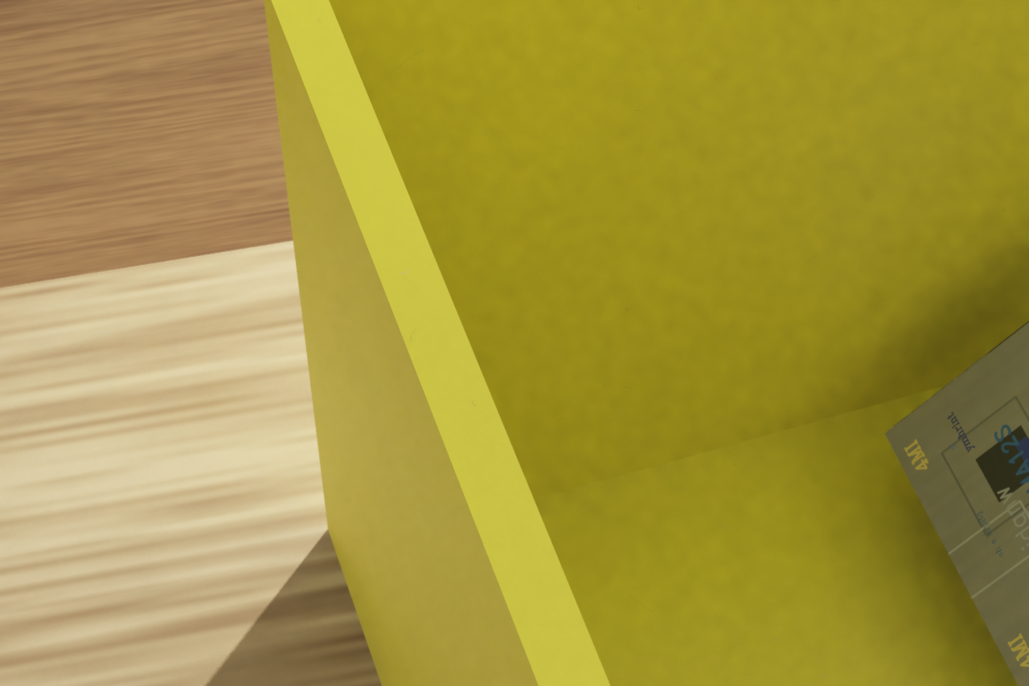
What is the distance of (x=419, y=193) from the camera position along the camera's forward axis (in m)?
0.474

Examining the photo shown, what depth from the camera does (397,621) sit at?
18.93 inches

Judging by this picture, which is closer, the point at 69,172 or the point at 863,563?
the point at 863,563

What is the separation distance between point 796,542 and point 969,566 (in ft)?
0.154

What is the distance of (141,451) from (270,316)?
0.049 meters

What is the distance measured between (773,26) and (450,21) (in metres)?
0.067

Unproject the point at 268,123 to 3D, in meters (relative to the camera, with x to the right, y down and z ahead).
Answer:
(-0.168, -0.150, 1.702)

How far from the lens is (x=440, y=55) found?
448mm

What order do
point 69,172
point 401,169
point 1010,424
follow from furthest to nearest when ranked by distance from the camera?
point 69,172 > point 1010,424 > point 401,169

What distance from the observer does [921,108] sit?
0.503 metres

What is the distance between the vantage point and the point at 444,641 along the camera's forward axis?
16.68 inches

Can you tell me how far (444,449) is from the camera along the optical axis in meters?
0.369

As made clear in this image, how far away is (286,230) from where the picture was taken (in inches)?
64.61

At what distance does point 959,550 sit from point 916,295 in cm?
6.1

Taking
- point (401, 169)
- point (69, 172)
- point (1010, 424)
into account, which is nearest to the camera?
point (401, 169)

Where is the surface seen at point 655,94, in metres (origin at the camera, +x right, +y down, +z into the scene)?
(0.027, -0.047, 0.474)

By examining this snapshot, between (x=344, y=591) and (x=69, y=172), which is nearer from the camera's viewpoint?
(x=344, y=591)

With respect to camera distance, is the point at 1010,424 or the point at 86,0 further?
the point at 86,0

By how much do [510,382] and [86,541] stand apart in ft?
0.355

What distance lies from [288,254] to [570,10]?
183 millimetres

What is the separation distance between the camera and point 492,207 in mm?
484

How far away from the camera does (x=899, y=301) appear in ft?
1.813

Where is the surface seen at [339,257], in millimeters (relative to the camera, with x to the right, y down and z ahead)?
(-30, -15, 427)
